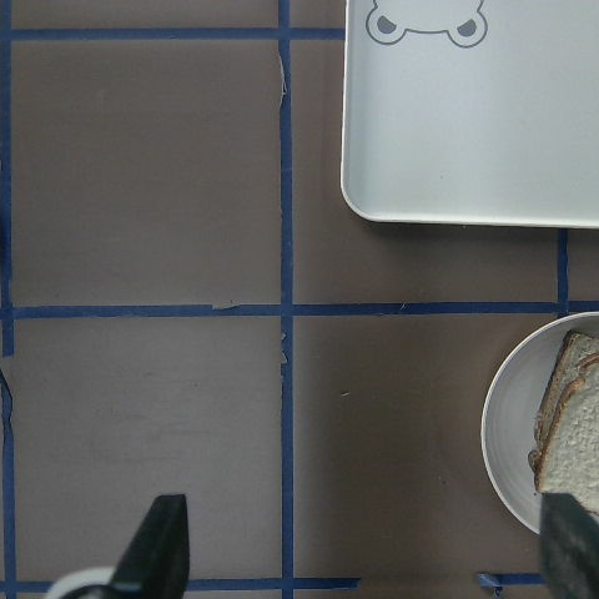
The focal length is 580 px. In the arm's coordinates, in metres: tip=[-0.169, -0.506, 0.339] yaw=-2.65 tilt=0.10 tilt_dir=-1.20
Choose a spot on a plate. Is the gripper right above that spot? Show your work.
Plate: at (504, 437)
Going straight down, the gripper lands at: (324, 366)
Gap right in the picture ≈ 0.154 m
Gap up in the picture ≈ -0.061 m
Picture right, in the arm's axes = (cos(yaw), sin(yaw)) = (cos(-2.65), sin(-2.65)) = (-0.882, -0.472)
Picture up, in the arm's axes = (-sin(yaw), cos(yaw)) = (0.472, -0.882)
Move = gap right * picture right + gap up * picture up = 0.154 * (-0.882, -0.472) + (-0.061) * (0.472, -0.882) = (-0.165, -0.019) m
New position = tip + move = (-0.169, -0.506) + (-0.165, -0.019) = (-0.334, -0.525) m
Distance to move = sqrt((-0.165)^2 + (-0.019)^2) = 0.166 m
Lined up (within 0.02 m)? 0.166 >= 0.02, so no
